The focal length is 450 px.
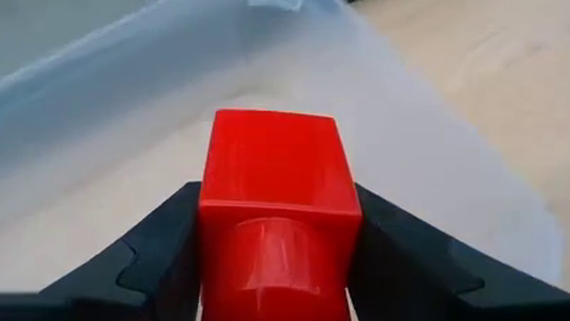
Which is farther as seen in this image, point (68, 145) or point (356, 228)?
point (68, 145)

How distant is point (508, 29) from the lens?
22.3cm

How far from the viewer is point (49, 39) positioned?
4.064ft

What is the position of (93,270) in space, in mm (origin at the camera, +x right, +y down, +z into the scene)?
(-28, 16, 64)

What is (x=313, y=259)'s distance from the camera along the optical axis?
3.29 inches

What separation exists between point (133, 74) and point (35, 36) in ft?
4.373

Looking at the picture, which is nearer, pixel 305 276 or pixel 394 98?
pixel 305 276

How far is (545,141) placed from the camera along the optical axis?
0.658 ft

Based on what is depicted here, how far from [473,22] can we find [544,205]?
9.0cm

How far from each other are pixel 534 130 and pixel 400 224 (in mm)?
145

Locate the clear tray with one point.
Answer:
[57,141]

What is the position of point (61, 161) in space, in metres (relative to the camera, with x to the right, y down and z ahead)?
(-0.090, 0.001, 0.172)

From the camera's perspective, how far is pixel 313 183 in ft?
0.301

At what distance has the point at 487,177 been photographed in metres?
0.192

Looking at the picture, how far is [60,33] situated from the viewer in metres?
1.250

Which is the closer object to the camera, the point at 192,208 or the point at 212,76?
the point at 192,208

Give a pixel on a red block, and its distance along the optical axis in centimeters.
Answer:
[274, 230], 8.4 centimeters

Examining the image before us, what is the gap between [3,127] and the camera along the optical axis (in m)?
0.132

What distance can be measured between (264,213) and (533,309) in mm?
46
